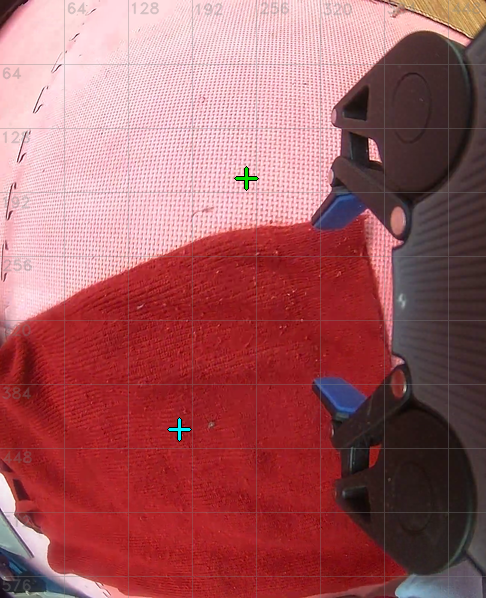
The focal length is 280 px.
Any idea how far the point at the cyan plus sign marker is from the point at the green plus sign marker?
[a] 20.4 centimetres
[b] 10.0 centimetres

a

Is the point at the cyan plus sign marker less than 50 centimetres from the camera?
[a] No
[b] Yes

b

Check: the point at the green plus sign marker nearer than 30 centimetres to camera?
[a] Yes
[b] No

a

